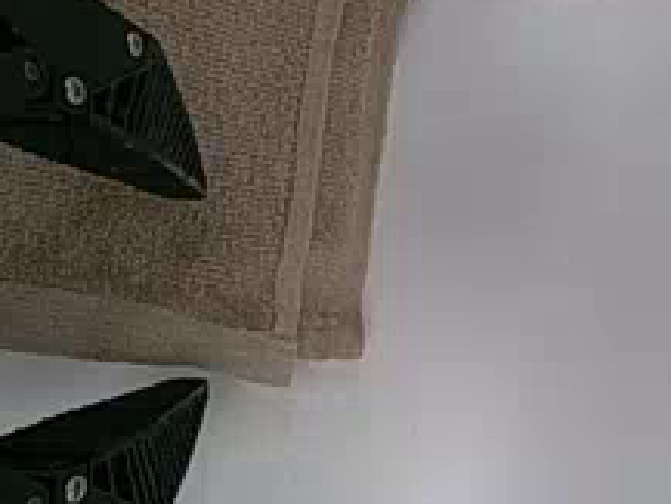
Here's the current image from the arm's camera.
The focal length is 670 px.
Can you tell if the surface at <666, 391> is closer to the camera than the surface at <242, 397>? No.
